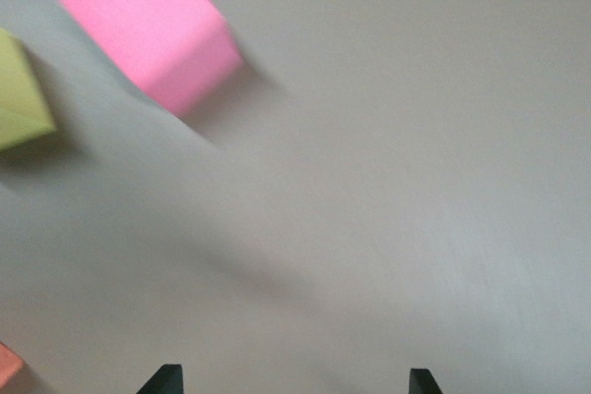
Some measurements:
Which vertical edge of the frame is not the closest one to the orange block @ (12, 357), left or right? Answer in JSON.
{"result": "right"}
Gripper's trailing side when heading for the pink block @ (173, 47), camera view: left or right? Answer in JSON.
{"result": "right"}
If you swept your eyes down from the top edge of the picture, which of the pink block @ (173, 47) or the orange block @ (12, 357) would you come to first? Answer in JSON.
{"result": "the pink block"}
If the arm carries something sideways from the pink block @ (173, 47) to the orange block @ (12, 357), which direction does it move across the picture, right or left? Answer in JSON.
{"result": "left"}
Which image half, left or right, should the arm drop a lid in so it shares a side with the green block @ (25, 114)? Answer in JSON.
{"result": "left"}
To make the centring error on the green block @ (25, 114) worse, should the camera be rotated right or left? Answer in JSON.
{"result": "right"}
